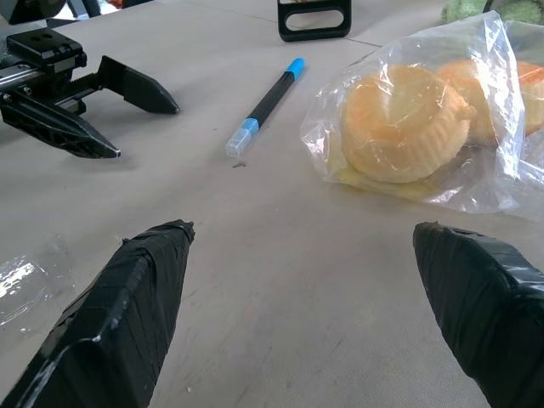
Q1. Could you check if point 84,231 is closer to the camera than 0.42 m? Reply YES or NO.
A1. YES.

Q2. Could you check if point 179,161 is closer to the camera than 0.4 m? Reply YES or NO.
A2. YES.

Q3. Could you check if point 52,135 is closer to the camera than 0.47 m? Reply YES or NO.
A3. YES.

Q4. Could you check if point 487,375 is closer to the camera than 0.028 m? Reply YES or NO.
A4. NO.

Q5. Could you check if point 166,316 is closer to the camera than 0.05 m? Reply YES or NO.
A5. NO.

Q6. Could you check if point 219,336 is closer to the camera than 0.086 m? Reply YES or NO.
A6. NO.

